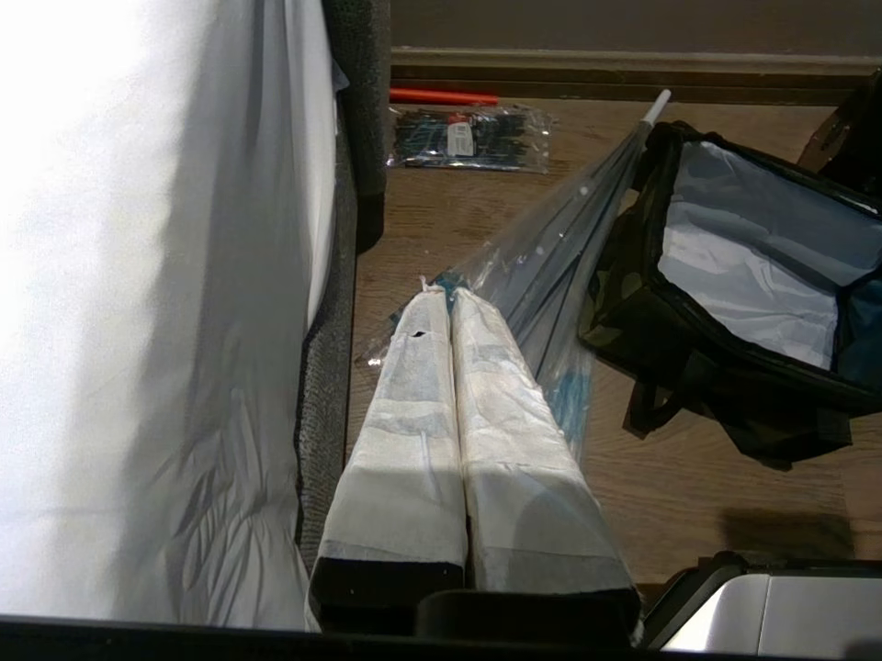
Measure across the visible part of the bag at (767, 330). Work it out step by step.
True size: about 29.3 cm
Endpoints: (728, 432), (826, 180)
Size in pixels = sqrt((826 - 728)^2 + (432 - 180)^2) = 270 px
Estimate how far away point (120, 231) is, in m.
0.175
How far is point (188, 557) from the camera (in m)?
0.196
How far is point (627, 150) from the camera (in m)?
0.776
